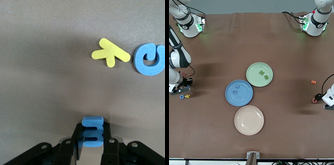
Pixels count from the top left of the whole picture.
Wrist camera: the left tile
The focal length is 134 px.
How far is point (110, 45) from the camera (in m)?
0.12
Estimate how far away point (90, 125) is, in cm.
14.6
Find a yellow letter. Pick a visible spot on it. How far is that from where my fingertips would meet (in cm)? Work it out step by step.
Where the fingertips would meet: pixel (93, 131), depth ~ 16.4 cm
Yellow letter: pixel (110, 53), depth ~ 12.6 cm
Ahead = object depth - fingertip depth = 12.6 - 16.4 = -3.8 cm
Right of the fingertips ~ 1.9 cm
Down from the fingertips ~ -8.8 cm
Straight-line distance = sqrt(ahead**2 + right**2 + down**2) = sqrt((-3.8)**2 + 1.9**2 + (-8.8)**2) = 9.8 cm
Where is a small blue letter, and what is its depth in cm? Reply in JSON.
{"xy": [93, 131], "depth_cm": 14.8}
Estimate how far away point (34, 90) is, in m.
0.14
